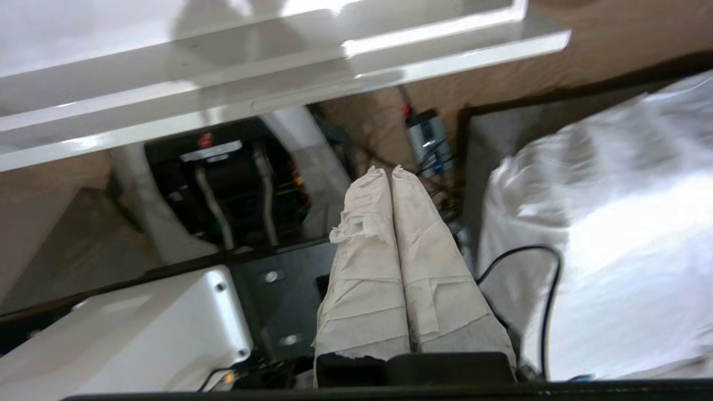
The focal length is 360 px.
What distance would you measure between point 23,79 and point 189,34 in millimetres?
222

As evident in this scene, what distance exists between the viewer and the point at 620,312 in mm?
837

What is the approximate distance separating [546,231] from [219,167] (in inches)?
28.58

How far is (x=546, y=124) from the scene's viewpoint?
934 mm

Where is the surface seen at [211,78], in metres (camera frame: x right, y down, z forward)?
(-0.163, -0.135, 0.390)

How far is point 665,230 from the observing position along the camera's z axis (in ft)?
2.235

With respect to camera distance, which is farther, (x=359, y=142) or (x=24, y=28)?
(x=359, y=142)

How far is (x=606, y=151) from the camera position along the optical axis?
2.376ft

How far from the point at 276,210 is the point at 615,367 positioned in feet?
3.572

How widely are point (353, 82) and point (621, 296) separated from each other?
2.618 feet

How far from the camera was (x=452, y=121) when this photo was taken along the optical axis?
109.3cm

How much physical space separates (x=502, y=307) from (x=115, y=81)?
0.975m

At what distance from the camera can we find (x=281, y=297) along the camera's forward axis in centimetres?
45.8

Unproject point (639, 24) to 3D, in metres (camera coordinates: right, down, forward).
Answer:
(0.771, -0.491, 0.984)

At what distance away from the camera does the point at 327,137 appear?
810mm

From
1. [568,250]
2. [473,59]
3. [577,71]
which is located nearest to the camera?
[473,59]

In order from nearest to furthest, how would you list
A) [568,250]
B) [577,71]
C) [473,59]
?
1. [473,59]
2. [568,250]
3. [577,71]

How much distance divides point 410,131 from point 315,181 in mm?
396

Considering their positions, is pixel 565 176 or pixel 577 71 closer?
pixel 565 176

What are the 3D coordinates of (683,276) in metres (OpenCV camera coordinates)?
(0.695, 0.160, 0.768)

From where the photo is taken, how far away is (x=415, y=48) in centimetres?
37.7

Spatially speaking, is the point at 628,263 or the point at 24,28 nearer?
the point at 24,28

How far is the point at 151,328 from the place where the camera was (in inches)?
12.76
